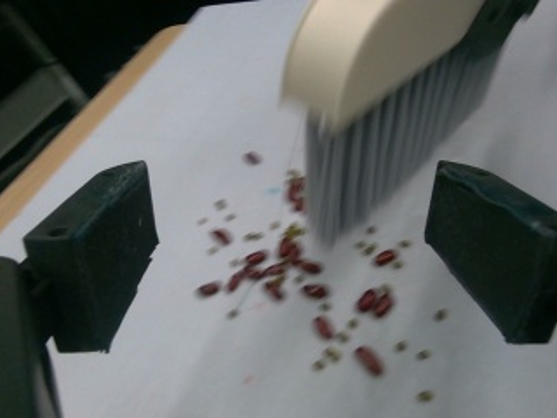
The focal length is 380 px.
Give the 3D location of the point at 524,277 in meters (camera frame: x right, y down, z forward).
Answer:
(0.049, 0.014, 0.075)

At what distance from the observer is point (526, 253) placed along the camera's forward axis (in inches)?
2.91

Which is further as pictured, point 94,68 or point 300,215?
point 94,68

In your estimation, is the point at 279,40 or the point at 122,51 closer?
the point at 279,40

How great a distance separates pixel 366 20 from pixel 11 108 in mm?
1721

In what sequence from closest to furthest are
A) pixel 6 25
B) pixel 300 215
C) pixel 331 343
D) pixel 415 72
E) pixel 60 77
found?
pixel 415 72 < pixel 331 343 < pixel 300 215 < pixel 6 25 < pixel 60 77

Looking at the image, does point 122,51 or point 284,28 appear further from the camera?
point 122,51

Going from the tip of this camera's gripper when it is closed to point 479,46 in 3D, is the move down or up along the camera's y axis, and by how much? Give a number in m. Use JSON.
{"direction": "up", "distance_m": 0.062}

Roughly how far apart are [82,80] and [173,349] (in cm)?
173.2

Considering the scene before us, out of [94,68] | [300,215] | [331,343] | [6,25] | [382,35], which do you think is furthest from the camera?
[94,68]

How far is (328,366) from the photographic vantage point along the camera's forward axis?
0.665ft

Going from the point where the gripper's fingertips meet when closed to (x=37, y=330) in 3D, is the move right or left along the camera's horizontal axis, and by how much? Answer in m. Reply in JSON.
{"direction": "left", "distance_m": 0.043}

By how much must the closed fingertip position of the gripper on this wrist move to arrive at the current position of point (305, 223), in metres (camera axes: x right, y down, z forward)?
(0.016, 0.015, 0.158)

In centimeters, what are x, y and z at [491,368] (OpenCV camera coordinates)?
(10.2, 7.6, 18.1)

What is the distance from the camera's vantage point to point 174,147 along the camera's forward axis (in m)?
0.373

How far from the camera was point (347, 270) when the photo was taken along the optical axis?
234 millimetres

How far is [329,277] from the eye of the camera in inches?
9.24

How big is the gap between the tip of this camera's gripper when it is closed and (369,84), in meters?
0.046

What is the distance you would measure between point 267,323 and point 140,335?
0.291ft

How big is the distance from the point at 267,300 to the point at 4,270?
0.593ft

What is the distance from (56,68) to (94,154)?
1.437 m

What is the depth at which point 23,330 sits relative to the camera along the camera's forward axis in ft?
0.183

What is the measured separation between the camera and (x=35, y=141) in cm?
153.5

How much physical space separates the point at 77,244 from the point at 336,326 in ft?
0.565

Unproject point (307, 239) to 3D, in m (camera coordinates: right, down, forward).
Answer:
(0.019, 0.021, 0.257)

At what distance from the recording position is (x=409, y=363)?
19.2cm

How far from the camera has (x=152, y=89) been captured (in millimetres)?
463
